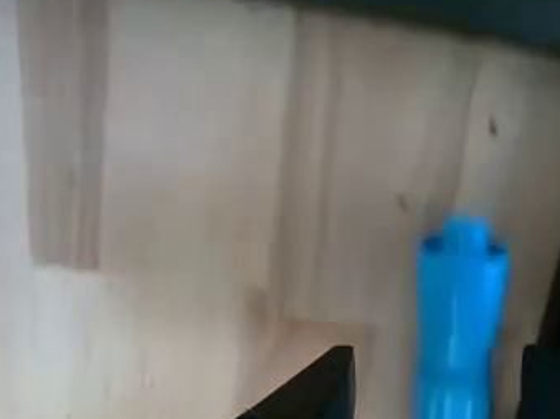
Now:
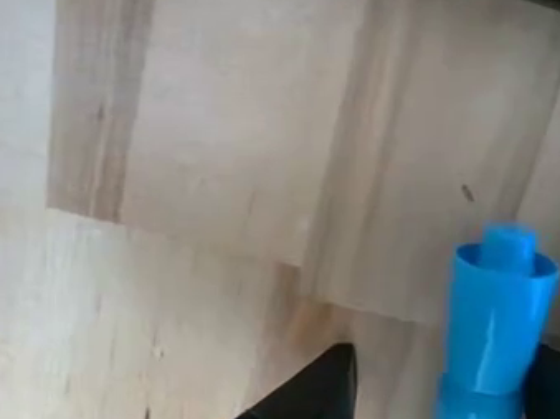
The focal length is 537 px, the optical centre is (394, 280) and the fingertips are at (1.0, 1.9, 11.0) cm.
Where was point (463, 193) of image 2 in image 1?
[399, 205]
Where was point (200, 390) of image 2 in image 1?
[190, 410]
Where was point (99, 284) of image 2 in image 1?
[87, 328]
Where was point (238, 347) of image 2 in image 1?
[220, 368]
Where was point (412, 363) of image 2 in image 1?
[379, 360]
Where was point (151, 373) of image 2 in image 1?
[143, 400]
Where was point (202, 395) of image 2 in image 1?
[192, 414]
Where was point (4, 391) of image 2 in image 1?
out of view
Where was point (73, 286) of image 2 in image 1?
[63, 332]
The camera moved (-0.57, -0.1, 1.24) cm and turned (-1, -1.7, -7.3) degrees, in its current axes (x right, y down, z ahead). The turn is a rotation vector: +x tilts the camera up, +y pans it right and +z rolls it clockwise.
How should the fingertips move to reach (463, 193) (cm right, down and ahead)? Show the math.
Match in image 1: (399, 205)
Lens distortion: small
With the camera's turn undone = (399, 205) rotated by (1, 1.7, 7.3) degrees = (425, 198)
Parallax in x = 425 - 463 = -38 px
Pixels from centre = 425 - 394 = 31 px
Depth = (focal length × move right - pixels from centre × move ahead) / parallax = (537 × (-0.57) - 31 × 1.24) / (-38) = (-306.09 - 38.44) / (-38) = -344.53 / (-38) = 9.1 cm
Right of the camera = (x - centre x) × depth / focal length = (463 - 394) × 9.1 / 537 = 1.2 cm
Down from the camera = (y - centre y) × depth / focal length = (193 - 280) × 9.1 / 537 = -1.5 cm
Offset = (right, down, depth) - fingertips = (1.2, -1.5, 9.1) - (1.0, 1.9, 11.0) = (0.2, -3.4, -1.9) cm
Between the fingers? no
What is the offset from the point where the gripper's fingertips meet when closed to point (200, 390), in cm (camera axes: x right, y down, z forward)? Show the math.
Match in image 1: (190, 410)
Lens distortion: small
With the camera's turn undone = (190, 410) rotated by (1, 1.7, 7.3) degrees = (195, 373)
Parallax in y = 373 - 390 = -17 px
Pixels from centre = 373 - 280 = 93 px
Depth = (focal length × move down - pixels from centre × move ahead) / parallax = (537 × (-0.1) - 93 × 1.24) / (-17) = (-53.7 - 115.32) / (-17) = -169.02 / (-17) = 9.9 cm
Right of the camera = (x - centre x) × depth / focal length = (200 - 394) × 9.9 / 537 = -3.6 cm
Down from the camera = (y - centre y) × depth / focal length = (390 - 280) × 9.9 / 537 = 2.0 cm
Offset = (right, down, depth) - fingertips = (-3.6, 2.0, 9.9) - (1.0, 1.9, 11.0) = (-4.6, 0.1, -1.1) cm
Between the fingers? maybe
